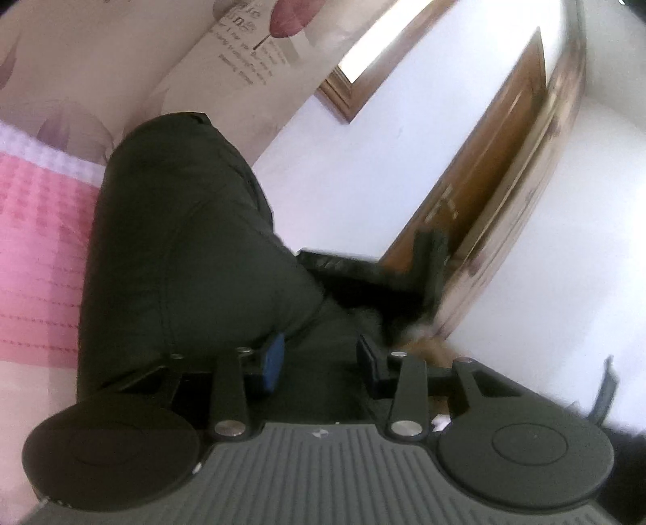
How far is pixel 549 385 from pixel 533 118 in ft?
4.793

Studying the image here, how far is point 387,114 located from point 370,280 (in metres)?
0.557

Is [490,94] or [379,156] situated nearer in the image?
[379,156]

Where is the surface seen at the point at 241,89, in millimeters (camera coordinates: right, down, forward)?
(-121, -277, 398)

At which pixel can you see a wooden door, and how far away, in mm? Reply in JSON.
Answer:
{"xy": [492, 162], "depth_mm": 1159}

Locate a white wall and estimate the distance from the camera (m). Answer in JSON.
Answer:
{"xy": [343, 162], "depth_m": 0.669}

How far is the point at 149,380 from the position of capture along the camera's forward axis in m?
0.078

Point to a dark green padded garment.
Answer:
[182,242]

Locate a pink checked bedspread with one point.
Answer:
(36,242)

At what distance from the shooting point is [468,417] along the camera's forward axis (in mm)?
59

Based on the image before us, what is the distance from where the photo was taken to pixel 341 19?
402mm

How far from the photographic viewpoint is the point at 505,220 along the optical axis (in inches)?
47.47

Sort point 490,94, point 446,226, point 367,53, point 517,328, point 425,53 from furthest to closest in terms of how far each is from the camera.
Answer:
point 517,328 > point 446,226 > point 490,94 > point 425,53 > point 367,53

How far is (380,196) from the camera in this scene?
81.9 centimetres

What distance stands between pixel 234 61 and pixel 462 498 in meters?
0.488

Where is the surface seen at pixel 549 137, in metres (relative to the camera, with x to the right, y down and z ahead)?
(1.195, -0.674, 1.109)

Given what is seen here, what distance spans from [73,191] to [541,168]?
69.23 inches

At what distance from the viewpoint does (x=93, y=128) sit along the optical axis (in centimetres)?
31.0

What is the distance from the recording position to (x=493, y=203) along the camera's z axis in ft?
4.023

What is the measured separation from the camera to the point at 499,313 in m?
1.454

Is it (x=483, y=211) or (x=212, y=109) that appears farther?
(x=483, y=211)
